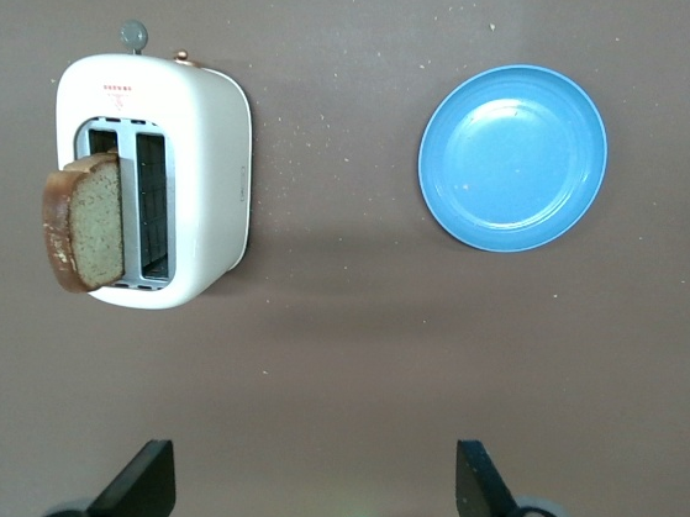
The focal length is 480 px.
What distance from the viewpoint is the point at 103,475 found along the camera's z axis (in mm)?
699

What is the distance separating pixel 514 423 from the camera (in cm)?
62.4

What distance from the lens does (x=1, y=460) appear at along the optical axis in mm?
704

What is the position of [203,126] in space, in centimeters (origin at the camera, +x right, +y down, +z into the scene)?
(-12.0, -11.1, 40.5)

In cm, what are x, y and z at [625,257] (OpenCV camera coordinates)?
(32.9, -0.1, 55.6)

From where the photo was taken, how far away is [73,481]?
70.6 centimetres

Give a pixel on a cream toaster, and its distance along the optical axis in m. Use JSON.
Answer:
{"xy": [207, 178], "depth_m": 0.420}

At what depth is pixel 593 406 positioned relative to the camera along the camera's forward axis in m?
0.61

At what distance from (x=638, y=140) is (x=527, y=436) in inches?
15.36

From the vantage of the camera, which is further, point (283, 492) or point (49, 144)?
point (283, 492)

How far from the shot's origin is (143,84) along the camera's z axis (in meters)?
0.39

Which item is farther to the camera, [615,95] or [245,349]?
[245,349]

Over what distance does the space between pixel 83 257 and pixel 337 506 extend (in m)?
0.52

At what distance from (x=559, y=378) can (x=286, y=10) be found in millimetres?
543

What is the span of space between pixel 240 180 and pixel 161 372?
11.87 inches

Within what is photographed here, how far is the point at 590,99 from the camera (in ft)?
1.59

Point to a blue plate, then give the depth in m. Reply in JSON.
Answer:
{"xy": [512, 157], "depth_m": 0.529}

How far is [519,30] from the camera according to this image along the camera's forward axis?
0.50m

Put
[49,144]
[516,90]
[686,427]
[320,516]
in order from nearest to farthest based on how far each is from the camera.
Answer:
[516,90] → [49,144] → [686,427] → [320,516]
